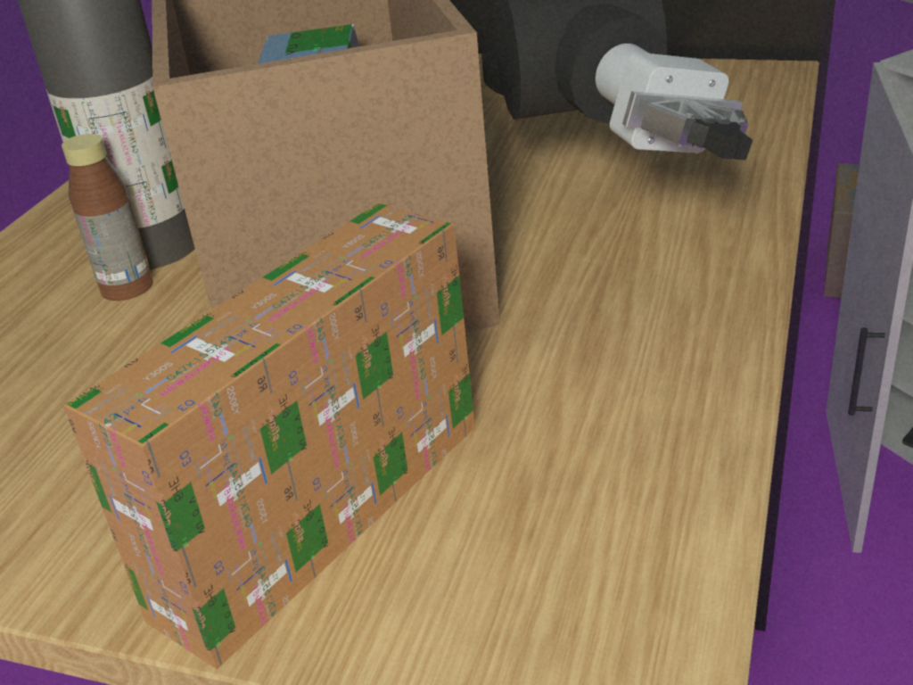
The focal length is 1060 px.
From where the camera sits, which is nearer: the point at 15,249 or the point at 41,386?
the point at 41,386

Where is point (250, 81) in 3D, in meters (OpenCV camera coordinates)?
(-0.125, -0.159, 0.647)

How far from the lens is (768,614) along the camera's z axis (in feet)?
5.679

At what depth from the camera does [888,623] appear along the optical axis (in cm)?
169.6

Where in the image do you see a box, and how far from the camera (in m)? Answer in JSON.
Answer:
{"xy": [280, 426], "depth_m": 0.533}

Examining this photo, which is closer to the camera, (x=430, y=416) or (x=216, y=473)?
(x=216, y=473)

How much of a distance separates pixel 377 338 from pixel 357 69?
0.611 feet

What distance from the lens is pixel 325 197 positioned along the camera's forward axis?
0.699 meters

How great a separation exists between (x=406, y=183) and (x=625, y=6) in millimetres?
223

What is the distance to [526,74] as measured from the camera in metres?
0.781

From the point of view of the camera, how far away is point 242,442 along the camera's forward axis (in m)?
0.514

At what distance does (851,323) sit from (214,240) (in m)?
1.457

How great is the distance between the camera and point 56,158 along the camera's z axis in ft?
11.704

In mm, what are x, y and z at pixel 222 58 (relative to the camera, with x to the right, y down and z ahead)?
(-203, -247, 923)

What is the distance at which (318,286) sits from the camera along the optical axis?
560mm

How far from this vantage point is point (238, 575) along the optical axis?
0.540 metres

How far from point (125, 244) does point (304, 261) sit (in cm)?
31.8

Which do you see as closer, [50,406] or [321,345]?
[321,345]
